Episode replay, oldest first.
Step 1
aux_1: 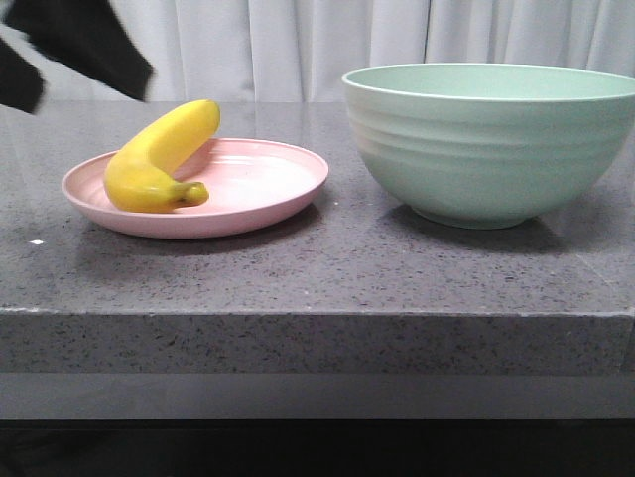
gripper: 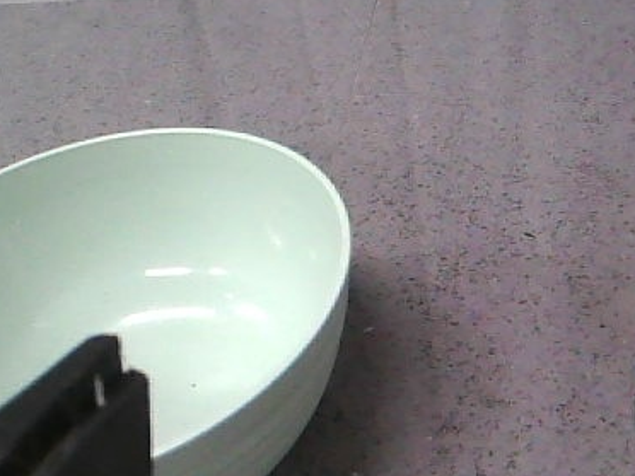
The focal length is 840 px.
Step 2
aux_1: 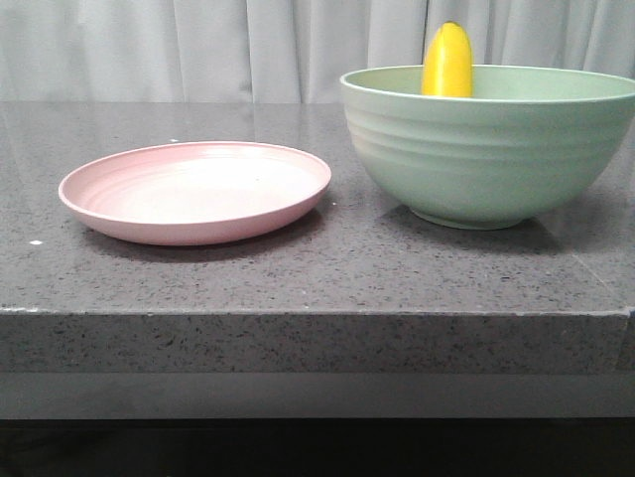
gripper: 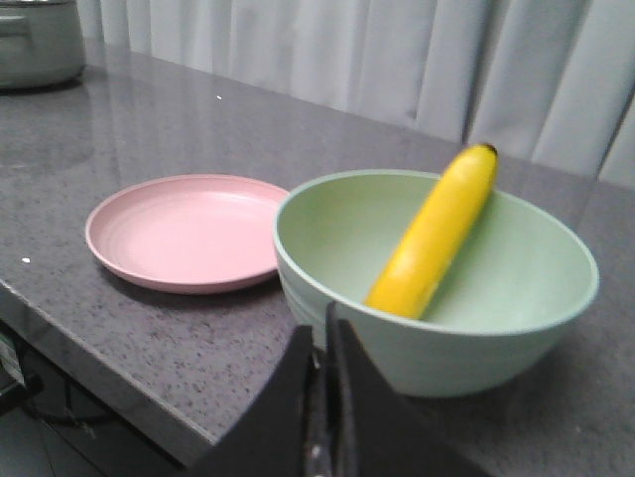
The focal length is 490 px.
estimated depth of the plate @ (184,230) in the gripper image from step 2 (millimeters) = 478
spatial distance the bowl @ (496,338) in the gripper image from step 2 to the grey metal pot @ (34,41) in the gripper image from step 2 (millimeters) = 835
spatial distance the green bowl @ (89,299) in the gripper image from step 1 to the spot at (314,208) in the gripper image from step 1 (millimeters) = 130
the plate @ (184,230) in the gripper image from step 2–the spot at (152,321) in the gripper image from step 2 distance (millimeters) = 128
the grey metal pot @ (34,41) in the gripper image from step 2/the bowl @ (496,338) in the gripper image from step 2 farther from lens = grey metal pot
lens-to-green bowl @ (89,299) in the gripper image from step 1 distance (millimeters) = 425
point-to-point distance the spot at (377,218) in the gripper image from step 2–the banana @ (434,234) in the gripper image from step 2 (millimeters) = 61
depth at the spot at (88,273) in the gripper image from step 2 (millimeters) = 415
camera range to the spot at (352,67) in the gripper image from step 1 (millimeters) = 645
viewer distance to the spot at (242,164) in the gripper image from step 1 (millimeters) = 400
